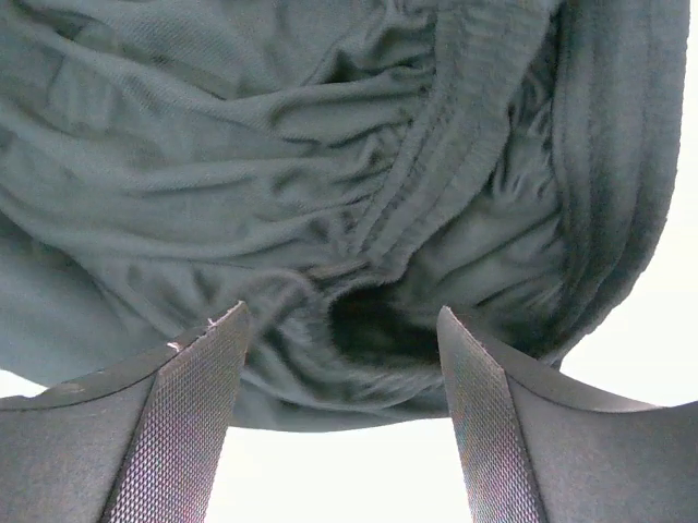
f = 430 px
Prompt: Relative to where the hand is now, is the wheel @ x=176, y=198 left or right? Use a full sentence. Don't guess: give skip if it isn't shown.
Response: skip

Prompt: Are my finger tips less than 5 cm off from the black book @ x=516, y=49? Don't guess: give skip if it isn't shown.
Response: skip

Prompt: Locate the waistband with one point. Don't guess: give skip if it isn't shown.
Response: x=464, y=120

